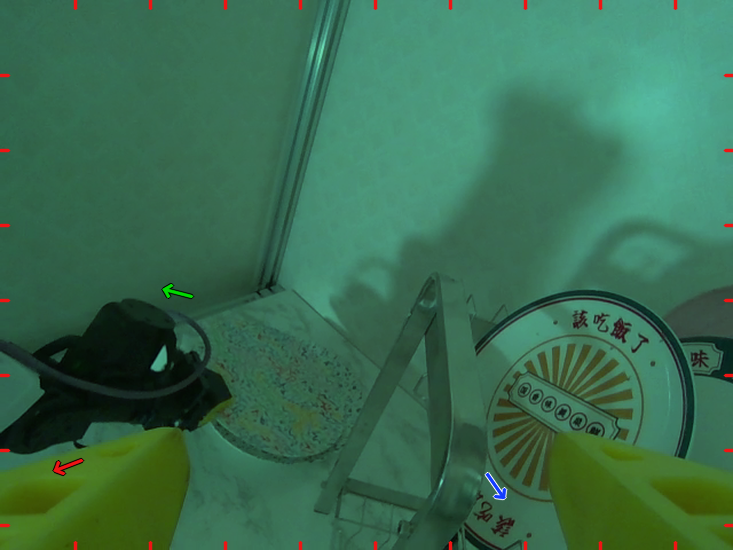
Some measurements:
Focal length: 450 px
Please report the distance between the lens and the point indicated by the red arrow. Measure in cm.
The range from the camera to the point indicated by the red arrow is 7.2 centimeters.
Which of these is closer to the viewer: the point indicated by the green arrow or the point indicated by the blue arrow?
Of the point indicated by the blue arrow and the point indicated by the green arrow, the one nearer the lens is the point indicated by the blue arrow.
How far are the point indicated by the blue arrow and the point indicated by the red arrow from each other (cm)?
The real-world distance between the point indicated by the blue arrow and the point indicated by the red arrow is approximately 27.0 centimeters.
